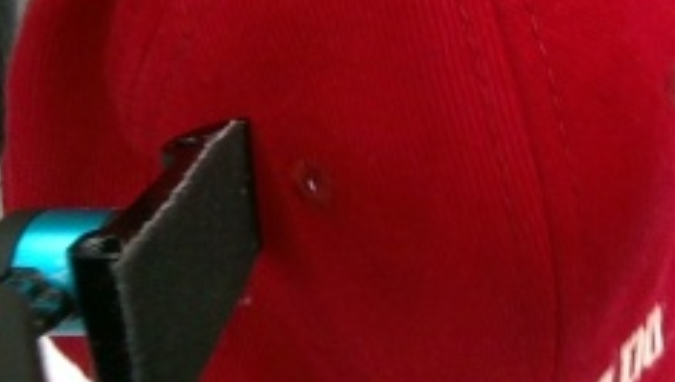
- sensor-to-spot at (607, 7) distance (centimeters): 8.0
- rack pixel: Not in view.
- cap position in the image: (446, 113)
